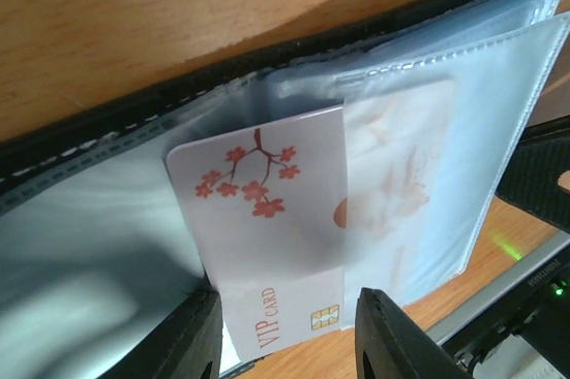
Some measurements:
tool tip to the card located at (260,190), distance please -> Distance is 1.3 inches.
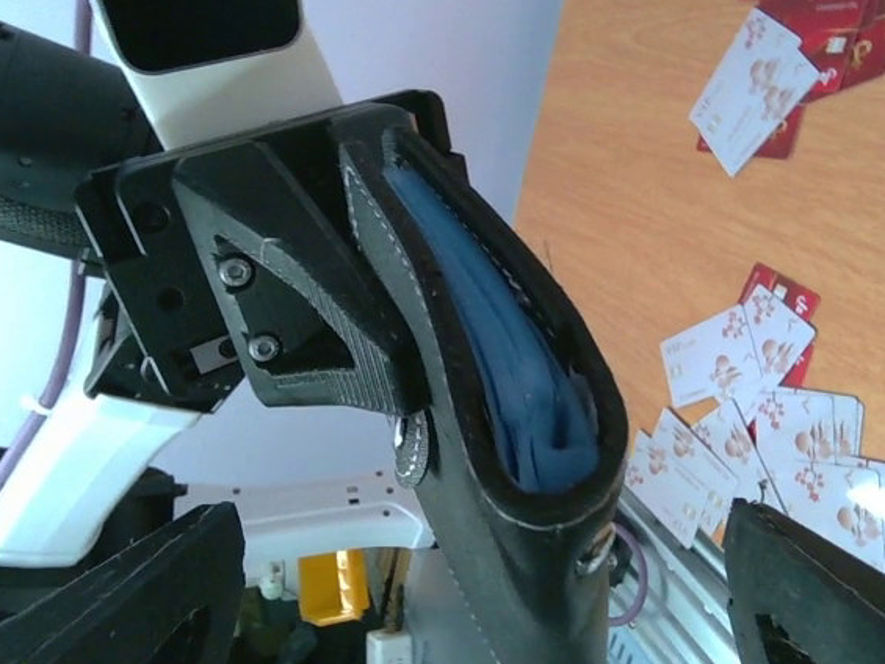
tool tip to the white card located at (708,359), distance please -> Distance is 15.3 inches.
